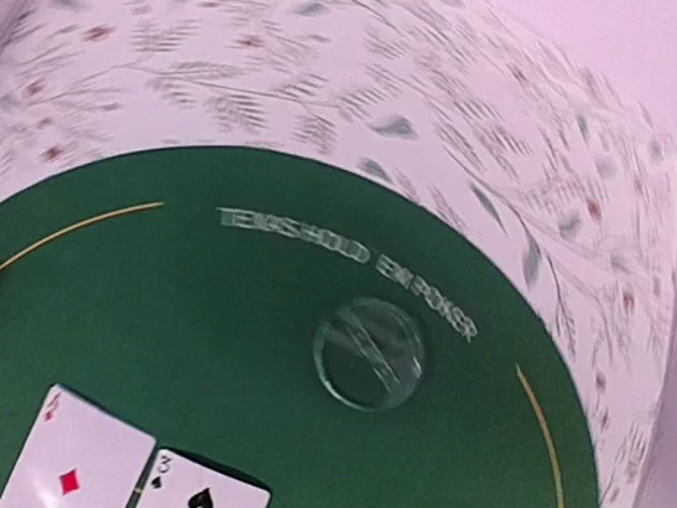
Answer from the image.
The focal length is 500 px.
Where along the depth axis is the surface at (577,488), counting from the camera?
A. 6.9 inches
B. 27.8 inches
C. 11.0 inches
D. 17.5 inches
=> C. 11.0 inches
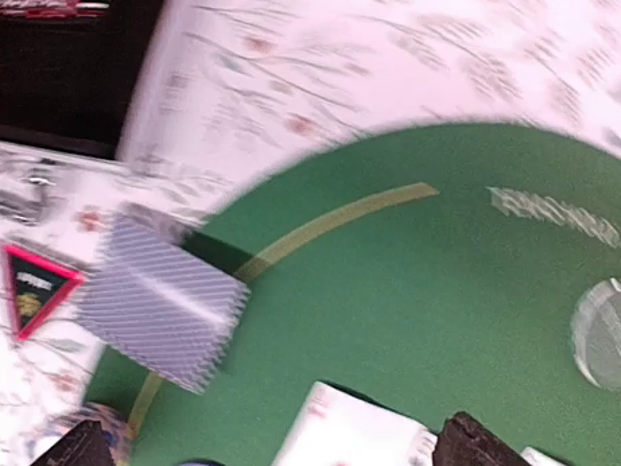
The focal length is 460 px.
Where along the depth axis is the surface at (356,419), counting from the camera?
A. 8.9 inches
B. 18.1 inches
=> A. 8.9 inches
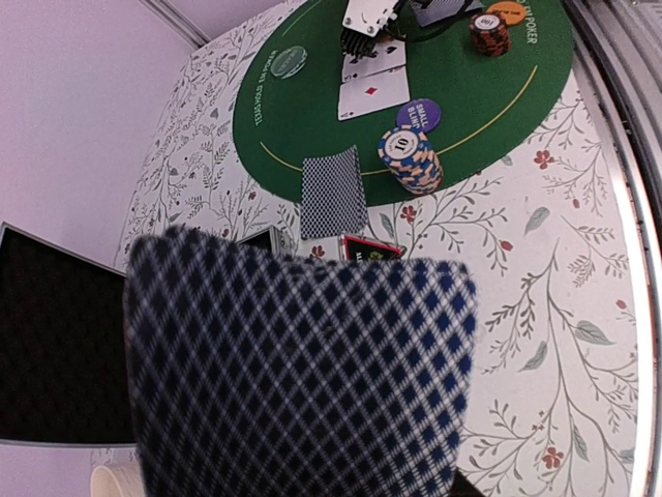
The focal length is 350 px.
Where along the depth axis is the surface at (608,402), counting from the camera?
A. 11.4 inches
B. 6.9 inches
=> B. 6.9 inches
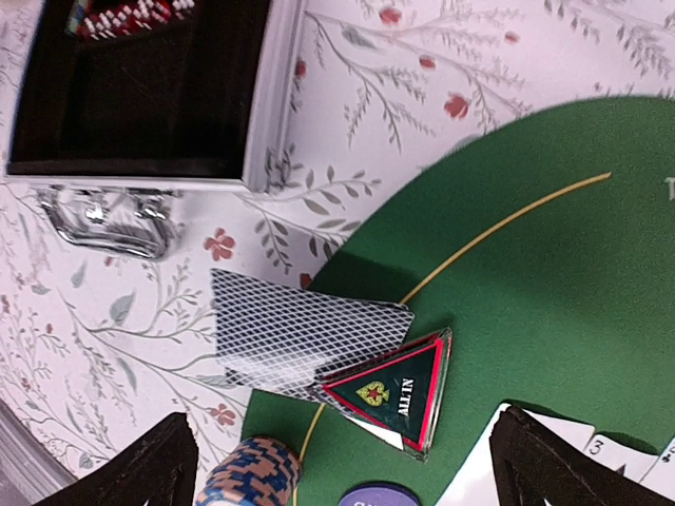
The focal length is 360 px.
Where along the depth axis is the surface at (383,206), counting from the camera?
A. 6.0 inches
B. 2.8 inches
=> A. 6.0 inches
